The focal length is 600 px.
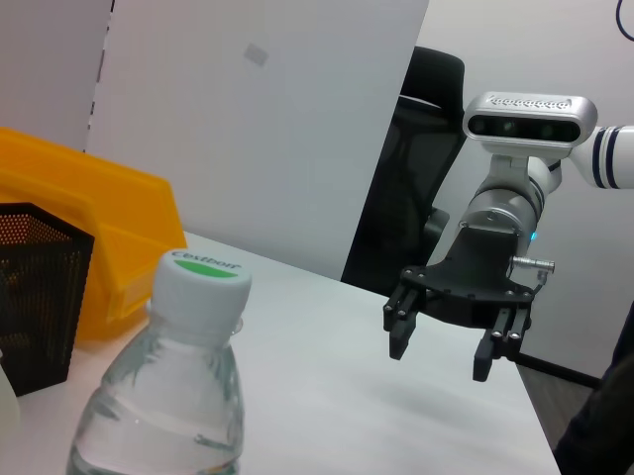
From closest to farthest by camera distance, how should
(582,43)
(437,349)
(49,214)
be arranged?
(49,214), (437,349), (582,43)

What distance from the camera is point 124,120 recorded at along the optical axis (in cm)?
83.0

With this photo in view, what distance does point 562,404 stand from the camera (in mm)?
2360

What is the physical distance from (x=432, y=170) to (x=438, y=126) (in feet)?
0.533

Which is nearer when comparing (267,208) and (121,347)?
(121,347)

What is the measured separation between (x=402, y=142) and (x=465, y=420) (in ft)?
5.820

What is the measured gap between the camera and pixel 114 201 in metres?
0.578

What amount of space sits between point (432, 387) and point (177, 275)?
44.2cm

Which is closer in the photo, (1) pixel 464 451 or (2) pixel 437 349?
(1) pixel 464 451

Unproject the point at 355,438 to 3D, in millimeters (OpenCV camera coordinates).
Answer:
(34, 152, 461)

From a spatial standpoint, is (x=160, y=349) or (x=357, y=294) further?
(x=357, y=294)

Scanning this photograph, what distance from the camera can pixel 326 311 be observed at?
0.703 meters

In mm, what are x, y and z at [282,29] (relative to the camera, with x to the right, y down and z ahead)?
(-36, -276, 794)

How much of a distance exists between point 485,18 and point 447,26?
5.42 inches

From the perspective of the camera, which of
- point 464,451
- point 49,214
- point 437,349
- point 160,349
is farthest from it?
point 437,349

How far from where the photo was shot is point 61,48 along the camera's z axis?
71.7cm

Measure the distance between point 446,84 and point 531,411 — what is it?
1.748 m

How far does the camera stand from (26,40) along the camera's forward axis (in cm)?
65.1

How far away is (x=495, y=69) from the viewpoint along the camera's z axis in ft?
7.296

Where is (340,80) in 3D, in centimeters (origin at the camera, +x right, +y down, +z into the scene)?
(4.0, -21.4, 81.0)

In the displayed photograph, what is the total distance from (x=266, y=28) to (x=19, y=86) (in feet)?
1.020

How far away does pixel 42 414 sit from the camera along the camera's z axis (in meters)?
0.387

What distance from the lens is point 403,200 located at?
7.293 ft
